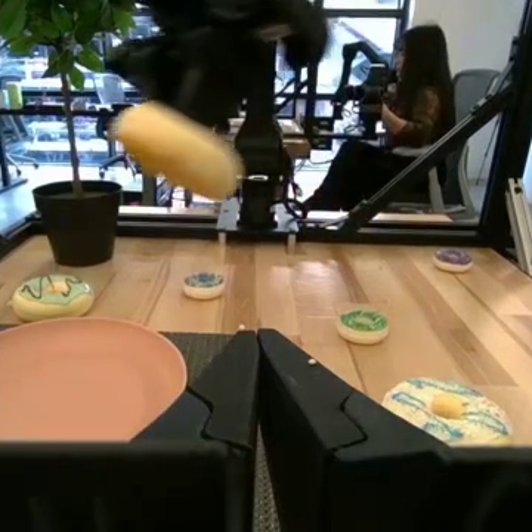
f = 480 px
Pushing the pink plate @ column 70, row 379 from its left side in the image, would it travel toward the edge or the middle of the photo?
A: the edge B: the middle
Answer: B
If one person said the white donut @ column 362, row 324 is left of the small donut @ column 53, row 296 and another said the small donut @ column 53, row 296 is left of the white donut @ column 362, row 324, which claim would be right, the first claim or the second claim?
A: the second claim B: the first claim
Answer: A
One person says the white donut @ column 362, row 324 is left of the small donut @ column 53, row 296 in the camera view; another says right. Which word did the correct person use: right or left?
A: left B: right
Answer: B
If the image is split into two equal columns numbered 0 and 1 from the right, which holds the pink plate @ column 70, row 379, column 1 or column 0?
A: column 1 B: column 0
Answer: A
